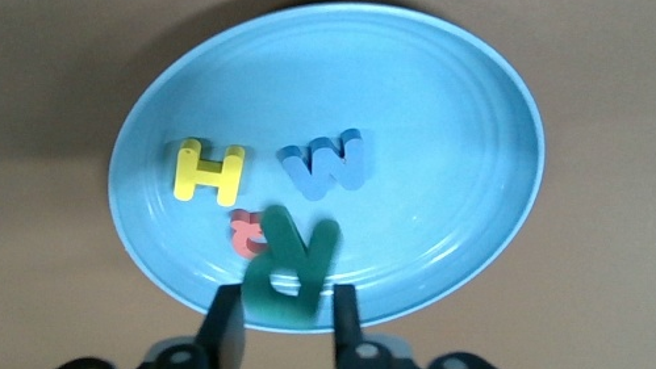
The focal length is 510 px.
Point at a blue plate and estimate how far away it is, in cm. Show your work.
Pixel: (445, 116)
Edge pixels: (109, 197), (541, 136)
Size in pixels = √((541 − 109)² + (197 − 136)²) = 436 px
True size ≈ 19.0 cm
Distance = focal length × true size ÷ size in pixels = 510 × 19.0 ÷ 436 = 22.2 cm
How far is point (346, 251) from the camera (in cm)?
27.8
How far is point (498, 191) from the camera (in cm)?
25.3
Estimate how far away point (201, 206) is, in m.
0.248
